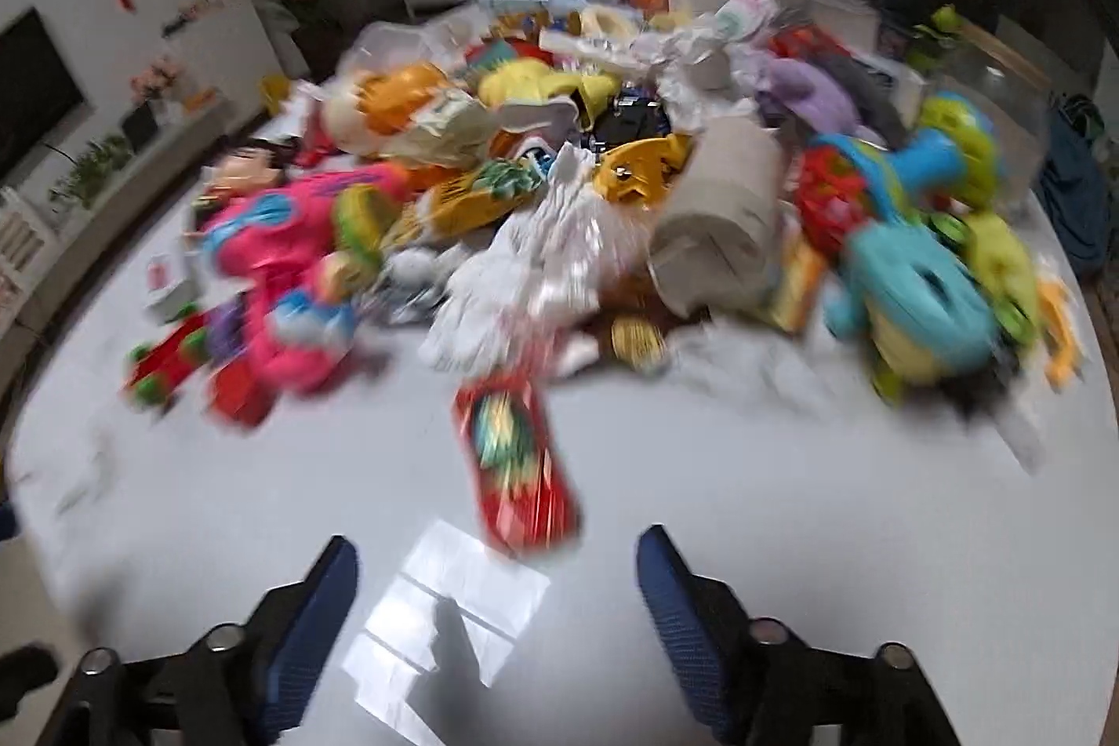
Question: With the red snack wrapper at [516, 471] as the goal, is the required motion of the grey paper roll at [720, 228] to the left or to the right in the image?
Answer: left

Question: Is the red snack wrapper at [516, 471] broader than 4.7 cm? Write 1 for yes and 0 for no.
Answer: 0

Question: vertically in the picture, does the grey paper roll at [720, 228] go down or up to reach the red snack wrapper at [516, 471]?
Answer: down

